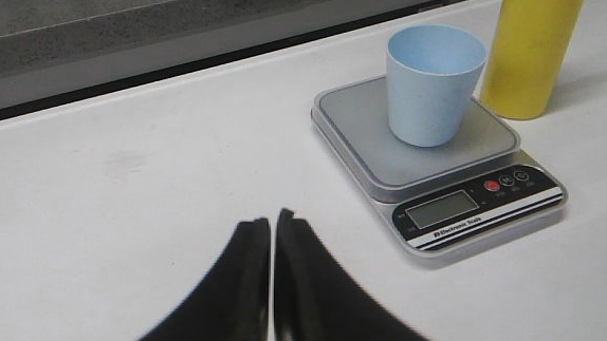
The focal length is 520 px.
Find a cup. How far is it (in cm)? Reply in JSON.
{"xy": [434, 82], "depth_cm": 38.7}
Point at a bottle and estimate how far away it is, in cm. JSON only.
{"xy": [538, 20], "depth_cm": 44.1}
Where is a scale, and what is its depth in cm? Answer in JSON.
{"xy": [439, 158], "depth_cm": 43.5}
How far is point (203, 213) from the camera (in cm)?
45.3
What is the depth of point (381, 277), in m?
0.392
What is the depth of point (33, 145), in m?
0.539
